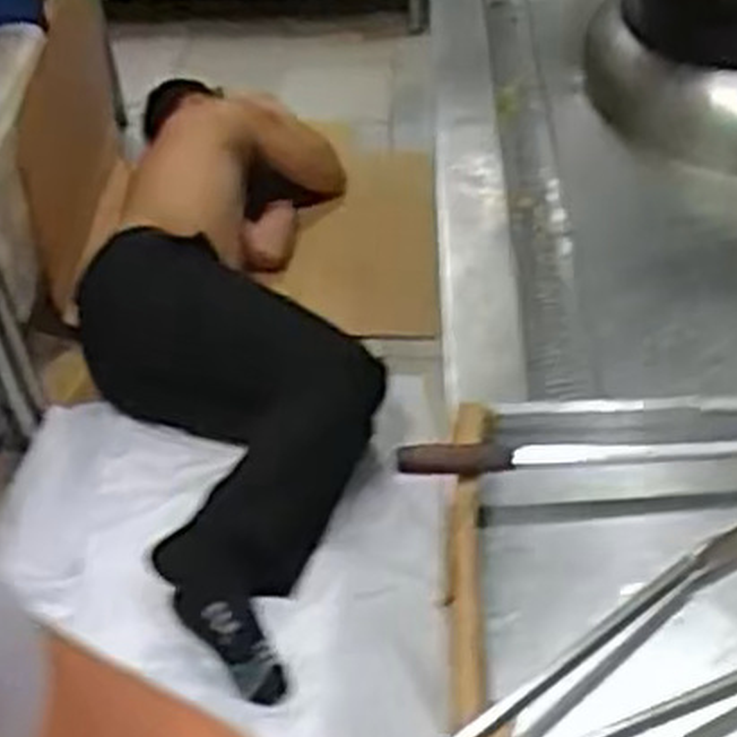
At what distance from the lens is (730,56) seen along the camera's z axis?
1.413 metres

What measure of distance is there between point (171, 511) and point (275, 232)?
0.709 meters

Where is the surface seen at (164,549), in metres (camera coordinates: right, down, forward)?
(-0.306, 0.272, 1.807)

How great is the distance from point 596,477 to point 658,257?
484 mm

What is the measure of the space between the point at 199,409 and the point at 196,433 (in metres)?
0.042

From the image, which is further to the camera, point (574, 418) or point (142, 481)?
point (142, 481)

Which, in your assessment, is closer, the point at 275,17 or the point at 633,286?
the point at 633,286

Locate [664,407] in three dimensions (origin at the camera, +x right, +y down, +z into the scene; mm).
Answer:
(250, 33, 984)

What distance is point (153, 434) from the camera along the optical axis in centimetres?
205.9

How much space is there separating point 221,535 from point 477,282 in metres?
0.843

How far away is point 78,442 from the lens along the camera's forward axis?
205.6 centimetres

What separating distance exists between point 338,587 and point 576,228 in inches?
28.26

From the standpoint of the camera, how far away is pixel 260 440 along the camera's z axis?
2.118 metres

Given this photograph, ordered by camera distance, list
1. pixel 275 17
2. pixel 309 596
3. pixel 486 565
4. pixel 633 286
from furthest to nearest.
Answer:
pixel 275 17 → pixel 309 596 → pixel 633 286 → pixel 486 565

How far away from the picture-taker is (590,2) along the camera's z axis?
190.5cm

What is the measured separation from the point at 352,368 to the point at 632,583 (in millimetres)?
1198

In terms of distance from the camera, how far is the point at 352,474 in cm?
206.6

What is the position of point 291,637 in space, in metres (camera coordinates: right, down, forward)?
(-0.114, 0.400, 1.776)

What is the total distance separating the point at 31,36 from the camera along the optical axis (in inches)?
80.12

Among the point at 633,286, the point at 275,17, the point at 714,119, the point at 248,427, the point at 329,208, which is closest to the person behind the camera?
the point at 633,286

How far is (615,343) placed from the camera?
129.0 cm

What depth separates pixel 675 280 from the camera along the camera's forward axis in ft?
4.241

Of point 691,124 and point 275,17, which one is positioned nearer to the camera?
point 691,124
